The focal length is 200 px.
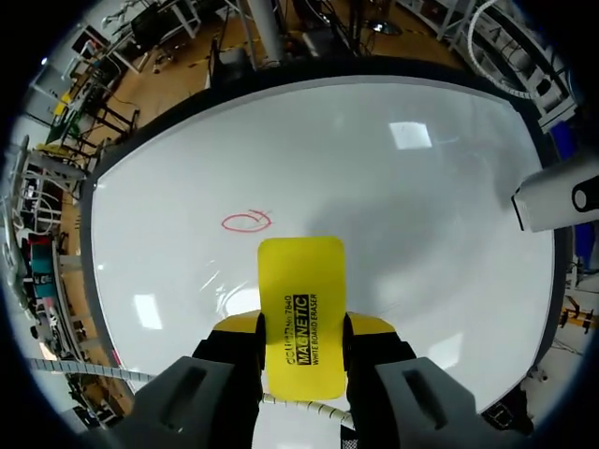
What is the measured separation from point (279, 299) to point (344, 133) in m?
0.164

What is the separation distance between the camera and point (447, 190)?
0.534 ft

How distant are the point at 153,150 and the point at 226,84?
0.458 ft

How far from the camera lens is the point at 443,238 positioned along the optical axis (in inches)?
6.33

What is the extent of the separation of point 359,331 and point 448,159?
201 millimetres

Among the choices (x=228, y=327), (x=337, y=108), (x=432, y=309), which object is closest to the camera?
(x=228, y=327)

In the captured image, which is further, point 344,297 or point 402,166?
point 402,166

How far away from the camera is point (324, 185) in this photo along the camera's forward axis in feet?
0.580

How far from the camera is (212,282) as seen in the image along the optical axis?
0.182 m

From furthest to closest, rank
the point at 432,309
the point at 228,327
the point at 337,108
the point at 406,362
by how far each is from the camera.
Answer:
the point at 337,108, the point at 432,309, the point at 228,327, the point at 406,362

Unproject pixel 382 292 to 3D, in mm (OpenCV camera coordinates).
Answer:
(72, 58, 165)

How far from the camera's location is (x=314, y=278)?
0.097 metres

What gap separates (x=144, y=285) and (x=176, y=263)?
0.079 metres

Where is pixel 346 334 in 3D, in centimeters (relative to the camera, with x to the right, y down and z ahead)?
(2.0, 5.1, 8.4)

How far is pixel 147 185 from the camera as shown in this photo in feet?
0.665

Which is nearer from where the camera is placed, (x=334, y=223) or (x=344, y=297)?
(x=344, y=297)

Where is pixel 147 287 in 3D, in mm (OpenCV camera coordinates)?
(-209, 78, 193)

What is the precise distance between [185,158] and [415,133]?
26.4cm

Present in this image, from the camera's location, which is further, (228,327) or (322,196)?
(322,196)

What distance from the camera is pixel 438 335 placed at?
153mm

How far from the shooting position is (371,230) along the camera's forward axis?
0.170 m

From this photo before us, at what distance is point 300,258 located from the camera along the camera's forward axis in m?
0.099

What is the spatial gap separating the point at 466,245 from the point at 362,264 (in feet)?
0.399
